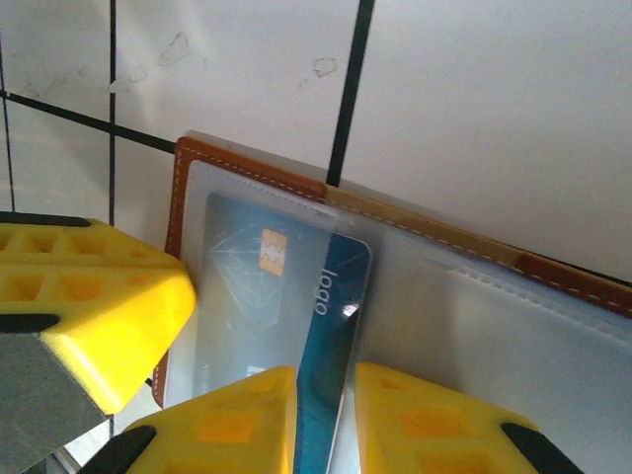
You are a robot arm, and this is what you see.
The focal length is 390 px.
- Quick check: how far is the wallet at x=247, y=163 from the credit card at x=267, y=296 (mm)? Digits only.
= 37
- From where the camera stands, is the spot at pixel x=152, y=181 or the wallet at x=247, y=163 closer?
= wallet at x=247, y=163
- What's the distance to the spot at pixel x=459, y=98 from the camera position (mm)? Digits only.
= 76
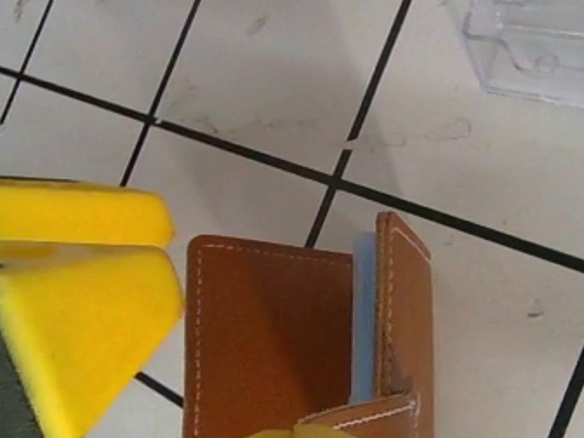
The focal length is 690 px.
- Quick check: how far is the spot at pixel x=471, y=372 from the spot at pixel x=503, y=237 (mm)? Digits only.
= 44
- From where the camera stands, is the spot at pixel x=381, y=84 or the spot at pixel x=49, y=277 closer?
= spot at pixel x=49, y=277
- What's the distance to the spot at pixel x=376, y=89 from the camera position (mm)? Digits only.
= 252
